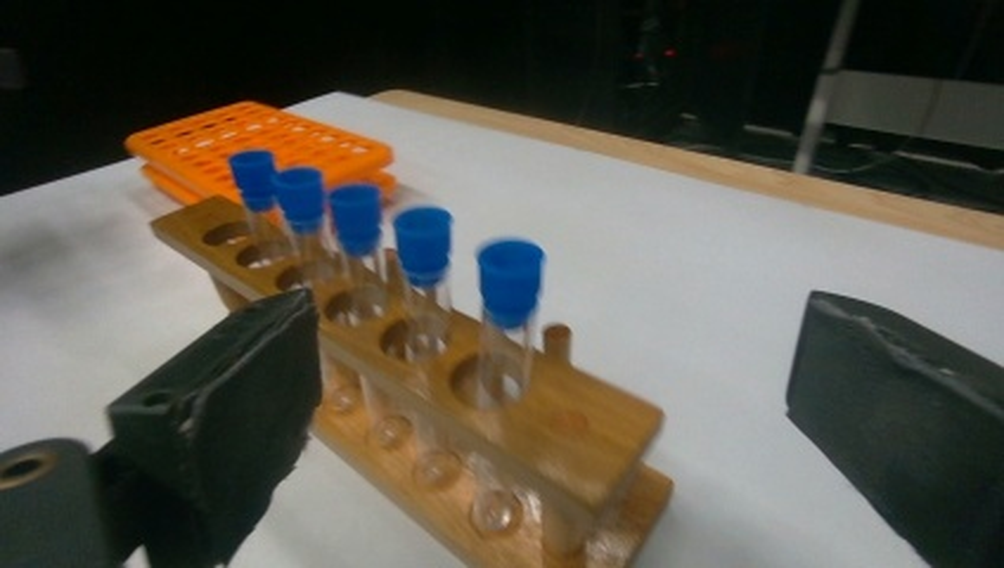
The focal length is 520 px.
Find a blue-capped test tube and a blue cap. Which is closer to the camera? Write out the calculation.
Blue-capped test tube: at (356, 214), depth ≈ 15.3 cm
Blue cap: at (510, 259), depth ≈ 12.7 cm
Comparison: 12.7 < 15.3
Answer: blue cap
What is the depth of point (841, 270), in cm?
31.4
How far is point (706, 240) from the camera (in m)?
0.351
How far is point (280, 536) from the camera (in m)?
0.201
